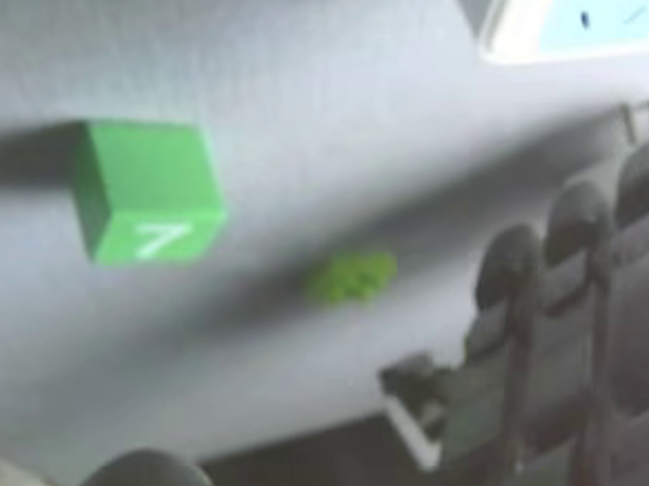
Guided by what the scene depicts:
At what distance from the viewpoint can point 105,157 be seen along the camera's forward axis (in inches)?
9.29

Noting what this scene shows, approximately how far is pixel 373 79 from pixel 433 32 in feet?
0.083

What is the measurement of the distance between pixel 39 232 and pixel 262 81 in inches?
4.14

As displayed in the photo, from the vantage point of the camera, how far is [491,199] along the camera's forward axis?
369 millimetres

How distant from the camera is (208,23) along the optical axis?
0.213 metres

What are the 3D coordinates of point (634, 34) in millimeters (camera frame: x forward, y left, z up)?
(192, -80, 55)

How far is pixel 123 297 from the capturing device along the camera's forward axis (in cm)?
36.9

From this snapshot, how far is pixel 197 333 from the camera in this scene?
0.446 metres

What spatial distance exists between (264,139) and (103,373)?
251 millimetres

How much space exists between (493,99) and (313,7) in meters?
0.091

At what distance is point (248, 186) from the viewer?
297mm

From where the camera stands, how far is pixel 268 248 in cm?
36.0

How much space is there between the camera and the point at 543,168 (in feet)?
1.144

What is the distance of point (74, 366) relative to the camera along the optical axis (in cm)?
44.3

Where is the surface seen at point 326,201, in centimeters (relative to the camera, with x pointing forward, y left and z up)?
(32.7, -0.2, 1.7)

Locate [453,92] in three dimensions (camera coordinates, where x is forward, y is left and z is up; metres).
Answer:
(0.271, -0.046, 0.053)
